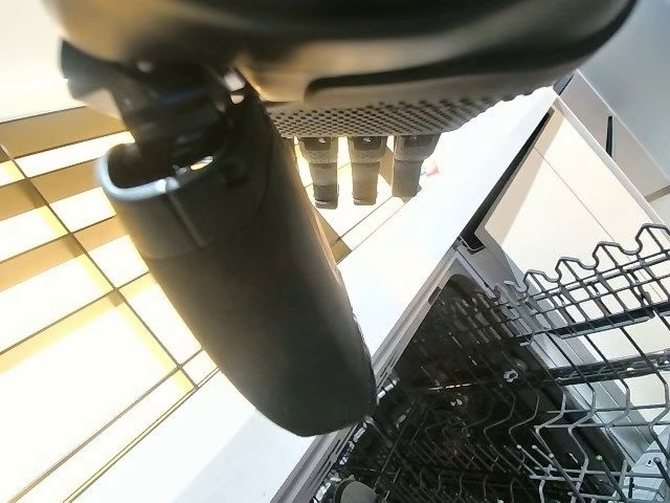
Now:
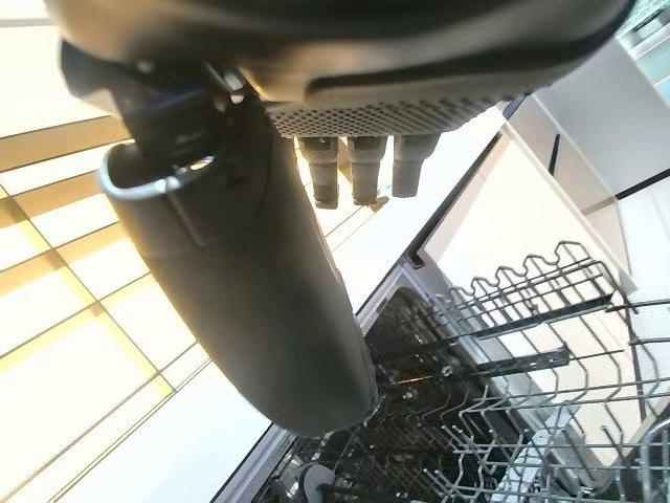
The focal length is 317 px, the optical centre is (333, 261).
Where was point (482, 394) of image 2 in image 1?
[558, 405]
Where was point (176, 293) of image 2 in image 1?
on the gripper
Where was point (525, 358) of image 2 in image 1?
[620, 362]
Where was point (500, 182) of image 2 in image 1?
[559, 160]
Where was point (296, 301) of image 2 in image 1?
on the gripper
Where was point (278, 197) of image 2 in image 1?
on the gripper
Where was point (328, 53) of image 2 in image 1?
on the gripper
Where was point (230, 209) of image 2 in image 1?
on the gripper
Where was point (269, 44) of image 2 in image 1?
on the gripper
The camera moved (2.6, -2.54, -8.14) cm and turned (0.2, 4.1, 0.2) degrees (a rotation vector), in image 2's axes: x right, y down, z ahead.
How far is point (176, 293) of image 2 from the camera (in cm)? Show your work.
Match in image 1: it moves with the camera, so can't triangulate
Estimated depth: about 6.0 cm
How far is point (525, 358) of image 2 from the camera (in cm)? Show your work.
Match in image 1: (620, 362)
Lens distortion: small
With the camera's turn undone = (620, 362) rotated by (-0.2, -4.1, -0.2) degrees = (582, 356)
Parallax in x = 582 - 525 = 57 px
Pixels from centre = 582 - 333 = 249 px
Depth = (focal length * move right - pixels from centre * move ahead) / parallax = (317 * 2.6 - 249 * (-8.14)) / 57 = (824.2 - (-2026.86)) / 57 = 2851.06 / 57 = 50.0 cm
